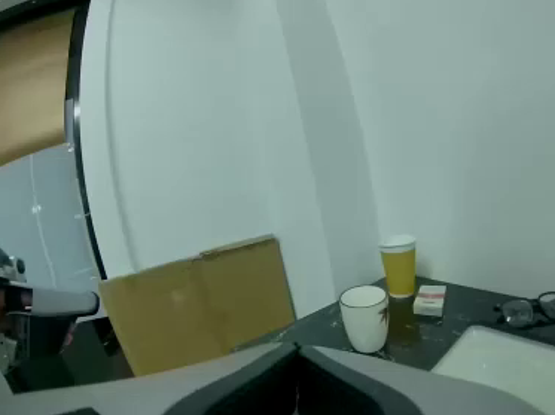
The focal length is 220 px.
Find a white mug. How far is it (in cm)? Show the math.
Location: (365, 319)
Endpoints: (342, 319), (389, 319)
Apparent span = 389 - 342 = 47 px
Actual span: about 7.1 cm
Distance = focal length * actual span / apparent span = 220 * 7.1 / 47 = 33.2 cm
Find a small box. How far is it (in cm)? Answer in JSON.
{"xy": [432, 299], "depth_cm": 40.5}
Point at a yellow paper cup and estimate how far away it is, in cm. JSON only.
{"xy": [396, 268], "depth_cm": 47.0}
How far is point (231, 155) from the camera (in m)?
0.755
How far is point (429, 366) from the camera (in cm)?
28.4
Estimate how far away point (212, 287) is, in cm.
72.5
